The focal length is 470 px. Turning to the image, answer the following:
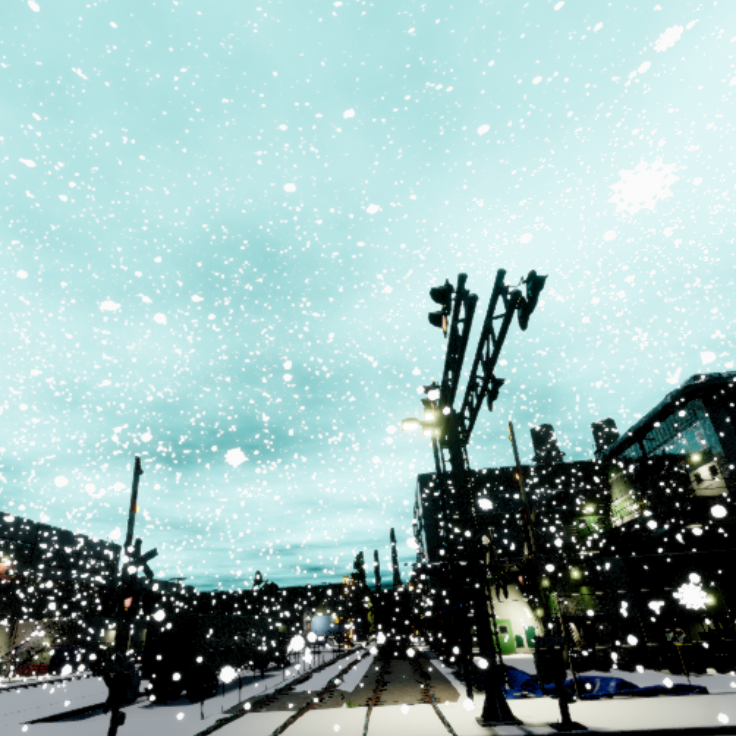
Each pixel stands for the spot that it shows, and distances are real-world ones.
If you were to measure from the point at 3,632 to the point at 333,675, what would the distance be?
39392 millimetres

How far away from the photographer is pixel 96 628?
148 feet

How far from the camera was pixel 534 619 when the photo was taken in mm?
36800

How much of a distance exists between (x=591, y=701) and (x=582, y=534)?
94.4 feet

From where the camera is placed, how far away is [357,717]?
13203 millimetres

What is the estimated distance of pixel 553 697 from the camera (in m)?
15.2

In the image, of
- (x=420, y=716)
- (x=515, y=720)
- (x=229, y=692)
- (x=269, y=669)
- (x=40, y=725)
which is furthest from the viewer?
(x=269, y=669)

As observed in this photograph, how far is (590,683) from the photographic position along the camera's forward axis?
15.8 m

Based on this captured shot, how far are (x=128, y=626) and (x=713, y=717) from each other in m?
15.0

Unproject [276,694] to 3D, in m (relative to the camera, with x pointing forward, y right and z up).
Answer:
(18.48, -3.84, -13.73)

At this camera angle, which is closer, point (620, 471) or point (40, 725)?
point (40, 725)

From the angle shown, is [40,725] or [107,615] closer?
[107,615]

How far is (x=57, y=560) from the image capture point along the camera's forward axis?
2060 inches

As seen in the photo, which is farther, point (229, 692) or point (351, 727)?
point (229, 692)

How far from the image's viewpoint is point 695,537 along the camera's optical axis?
91.6ft

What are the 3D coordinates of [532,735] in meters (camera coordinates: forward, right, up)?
(10.20, 3.75, -8.41)

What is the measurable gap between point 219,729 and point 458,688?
10976 mm

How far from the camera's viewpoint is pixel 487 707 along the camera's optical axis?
11679mm

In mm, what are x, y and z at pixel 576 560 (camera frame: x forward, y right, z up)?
(37569, 16899, -15863)

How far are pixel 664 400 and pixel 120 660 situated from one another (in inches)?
1212

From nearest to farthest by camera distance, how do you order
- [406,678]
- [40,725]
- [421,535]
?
[40,725]
[406,678]
[421,535]

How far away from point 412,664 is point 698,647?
16698 millimetres

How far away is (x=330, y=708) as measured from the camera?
14.9 metres
